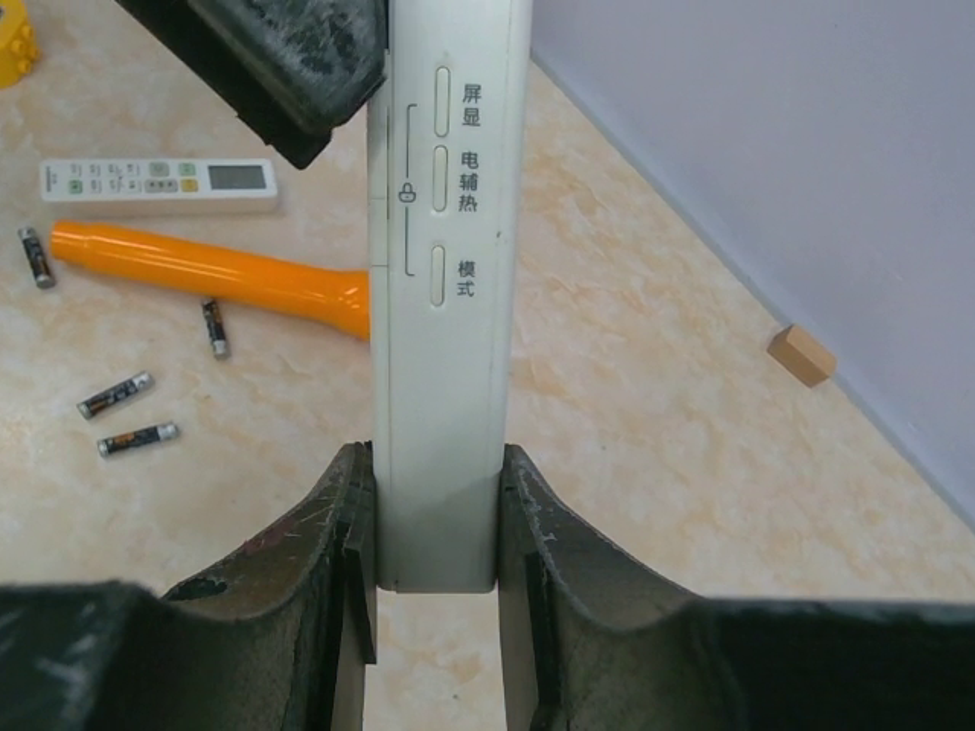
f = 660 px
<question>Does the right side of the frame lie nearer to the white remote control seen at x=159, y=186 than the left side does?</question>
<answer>no</answer>
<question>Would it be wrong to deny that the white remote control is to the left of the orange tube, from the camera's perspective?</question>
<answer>yes</answer>
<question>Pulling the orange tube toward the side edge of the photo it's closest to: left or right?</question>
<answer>left</answer>
